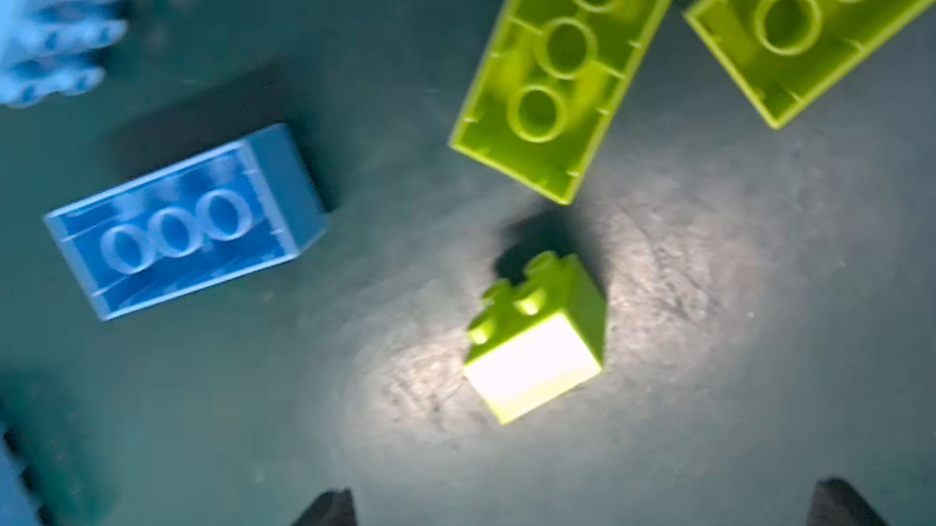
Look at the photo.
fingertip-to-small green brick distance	5.9cm
